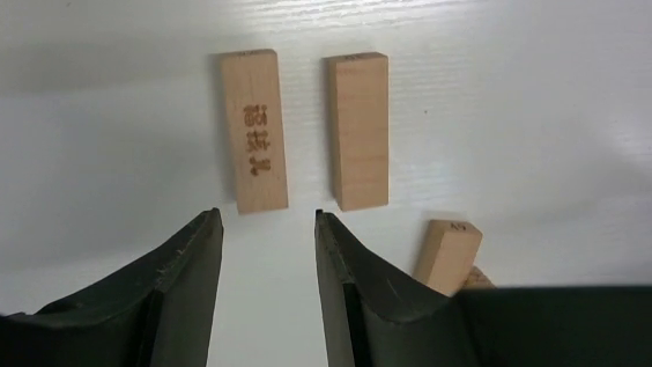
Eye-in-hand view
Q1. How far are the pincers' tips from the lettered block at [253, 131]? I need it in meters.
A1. Looks like 0.064 m.

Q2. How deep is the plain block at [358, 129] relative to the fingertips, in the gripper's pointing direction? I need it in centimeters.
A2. 6.6 cm from the fingertips.

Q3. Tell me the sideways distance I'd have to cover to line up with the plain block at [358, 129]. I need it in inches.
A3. Should be 1.6 in right.

